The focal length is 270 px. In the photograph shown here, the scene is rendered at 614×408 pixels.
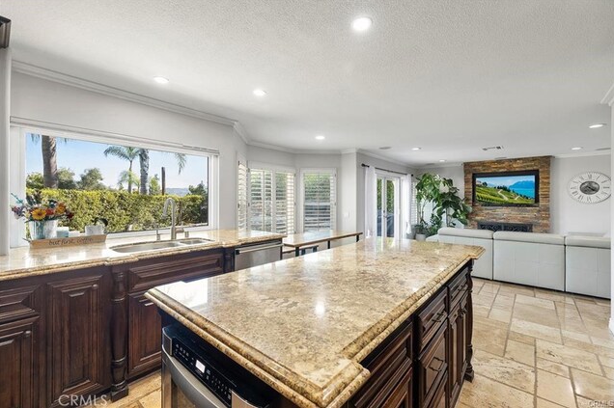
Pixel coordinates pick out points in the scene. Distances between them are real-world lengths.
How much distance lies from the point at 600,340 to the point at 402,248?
2.41 meters

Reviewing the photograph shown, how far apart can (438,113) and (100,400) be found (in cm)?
428

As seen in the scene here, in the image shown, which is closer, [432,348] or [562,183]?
[432,348]

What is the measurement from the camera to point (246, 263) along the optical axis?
2.76m

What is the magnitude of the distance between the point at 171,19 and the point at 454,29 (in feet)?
5.80

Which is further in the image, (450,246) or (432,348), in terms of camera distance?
(450,246)

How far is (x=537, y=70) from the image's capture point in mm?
2271

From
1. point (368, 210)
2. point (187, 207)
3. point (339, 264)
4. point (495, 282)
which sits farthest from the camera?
point (368, 210)

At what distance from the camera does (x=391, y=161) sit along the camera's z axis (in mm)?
7466

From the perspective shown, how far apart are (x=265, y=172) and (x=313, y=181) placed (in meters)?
1.23

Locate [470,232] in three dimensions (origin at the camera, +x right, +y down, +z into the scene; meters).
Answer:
(2.79, 0.49, 4.60)

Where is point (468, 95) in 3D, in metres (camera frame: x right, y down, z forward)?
(1.69, -1.14, 2.82)

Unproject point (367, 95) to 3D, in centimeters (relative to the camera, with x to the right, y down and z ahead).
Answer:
(64, -114, 285)

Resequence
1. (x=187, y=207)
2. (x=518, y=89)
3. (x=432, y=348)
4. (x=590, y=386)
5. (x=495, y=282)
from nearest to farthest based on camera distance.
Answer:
1. (x=432, y=348)
2. (x=590, y=386)
3. (x=518, y=89)
4. (x=187, y=207)
5. (x=495, y=282)

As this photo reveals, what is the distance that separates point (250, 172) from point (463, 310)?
3.98 m

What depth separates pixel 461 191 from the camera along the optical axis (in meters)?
8.12

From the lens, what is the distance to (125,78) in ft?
8.00

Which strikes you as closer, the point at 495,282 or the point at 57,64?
the point at 57,64

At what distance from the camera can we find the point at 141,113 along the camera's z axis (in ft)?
9.56

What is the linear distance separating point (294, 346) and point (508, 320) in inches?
139

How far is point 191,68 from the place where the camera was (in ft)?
7.45

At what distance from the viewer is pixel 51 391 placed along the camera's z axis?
171 centimetres

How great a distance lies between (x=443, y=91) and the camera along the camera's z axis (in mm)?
2716
